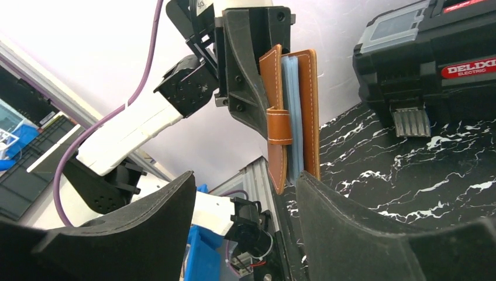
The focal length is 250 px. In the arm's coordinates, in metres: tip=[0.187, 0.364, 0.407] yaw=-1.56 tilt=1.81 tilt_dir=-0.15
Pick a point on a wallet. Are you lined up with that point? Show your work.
Wallet: at (279, 133)
Spot straight below the gripper: below the image
Error right in the image: about 0.026 m
Error up in the image: about 0.023 m
Image right, in the arm's axes = (cos(yaw), sin(yaw)) = (cos(-1.56), sin(-1.56)) = (0.011, -1.000)
Image up, in the arm's axes = (-sin(yaw), cos(yaw)) = (1.000, 0.011)
Move = error right * image right + error up * image up = 0.026 * (0.011, -1.000) + 0.023 * (1.000, 0.011) = (0.023, -0.026) m
New position = tip + move = (0.187, 0.364) + (0.023, -0.026) = (0.210, 0.338) m
Distance to move = sqrt(0.023^2 + (-0.026)^2) = 0.035 m
Lined up (within 0.02 m)? 0.035 >= 0.02, so no
